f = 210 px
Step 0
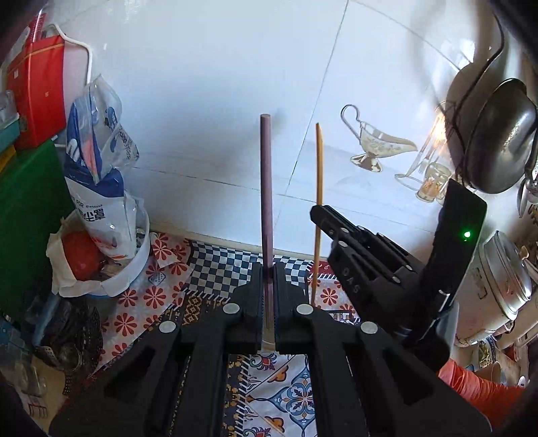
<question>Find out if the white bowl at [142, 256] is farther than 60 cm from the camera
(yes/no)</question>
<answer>no</answer>
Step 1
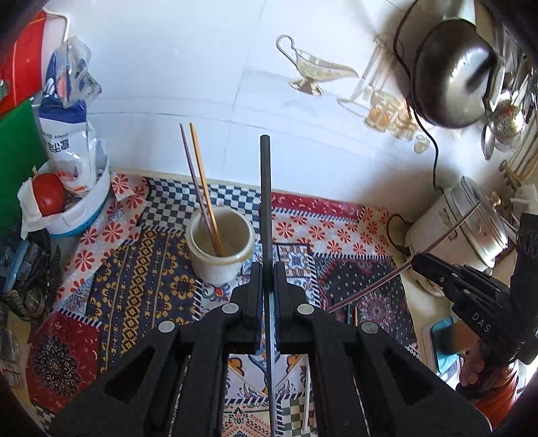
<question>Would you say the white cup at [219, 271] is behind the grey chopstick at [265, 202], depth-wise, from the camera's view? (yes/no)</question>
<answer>yes</answer>
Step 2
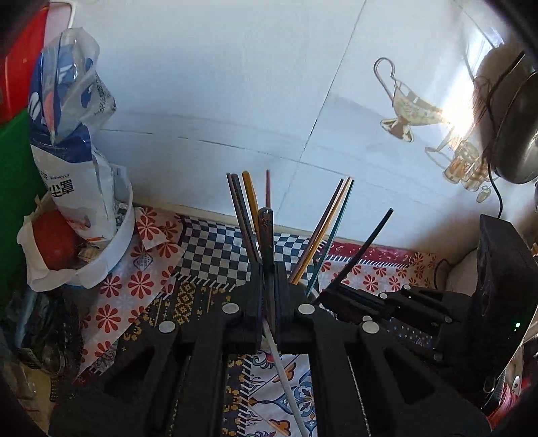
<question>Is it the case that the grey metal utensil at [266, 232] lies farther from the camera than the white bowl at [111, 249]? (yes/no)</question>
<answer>no</answer>
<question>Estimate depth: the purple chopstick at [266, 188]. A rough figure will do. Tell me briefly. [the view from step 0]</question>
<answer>It's 14 cm away.</answer>
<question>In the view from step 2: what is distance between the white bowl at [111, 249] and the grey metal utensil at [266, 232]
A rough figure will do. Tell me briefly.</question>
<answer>Roughly 20 cm in a straight line.</answer>
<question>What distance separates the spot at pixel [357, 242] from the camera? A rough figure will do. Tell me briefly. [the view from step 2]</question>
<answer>Somewhere near 36 cm.</answer>
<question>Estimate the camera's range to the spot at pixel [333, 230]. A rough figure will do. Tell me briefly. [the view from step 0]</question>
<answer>I'd estimate 17 cm.</answer>
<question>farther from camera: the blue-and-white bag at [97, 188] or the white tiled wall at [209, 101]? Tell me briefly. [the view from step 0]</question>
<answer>It would be the white tiled wall.</answer>
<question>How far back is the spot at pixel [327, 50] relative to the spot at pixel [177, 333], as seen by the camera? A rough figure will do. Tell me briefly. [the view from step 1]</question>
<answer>I'd say 15 cm.</answer>
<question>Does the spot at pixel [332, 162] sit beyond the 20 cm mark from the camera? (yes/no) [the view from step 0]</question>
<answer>yes</answer>
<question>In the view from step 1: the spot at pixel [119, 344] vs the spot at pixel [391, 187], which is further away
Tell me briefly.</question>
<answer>My answer is the spot at pixel [391, 187].</answer>
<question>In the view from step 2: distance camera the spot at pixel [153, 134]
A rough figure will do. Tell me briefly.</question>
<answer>22 cm, roughly.</answer>
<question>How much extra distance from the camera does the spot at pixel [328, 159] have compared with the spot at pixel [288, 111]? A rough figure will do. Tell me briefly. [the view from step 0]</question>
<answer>Around 4 cm deeper.</answer>
